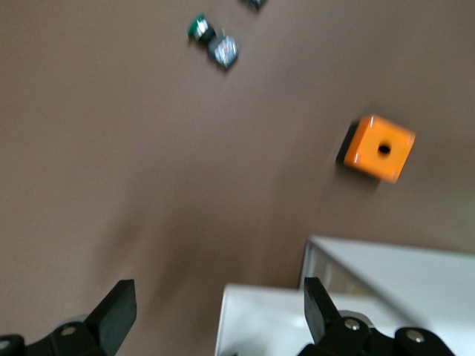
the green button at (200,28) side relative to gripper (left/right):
left
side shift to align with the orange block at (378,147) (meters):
0.225 right
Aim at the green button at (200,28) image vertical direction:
up
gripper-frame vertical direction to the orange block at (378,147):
up
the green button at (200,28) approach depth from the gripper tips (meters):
0.283
